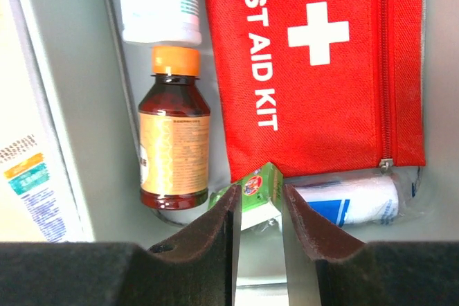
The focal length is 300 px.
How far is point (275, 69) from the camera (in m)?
0.188
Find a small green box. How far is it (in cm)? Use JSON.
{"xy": [259, 185], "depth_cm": 19.1}
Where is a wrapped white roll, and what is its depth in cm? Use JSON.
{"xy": [353, 199], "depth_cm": 19.3}
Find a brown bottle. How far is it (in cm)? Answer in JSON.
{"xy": [173, 154], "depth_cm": 17.9}
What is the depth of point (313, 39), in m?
0.183
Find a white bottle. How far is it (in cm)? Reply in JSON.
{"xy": [159, 12], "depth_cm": 15.9}
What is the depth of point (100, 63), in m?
0.181
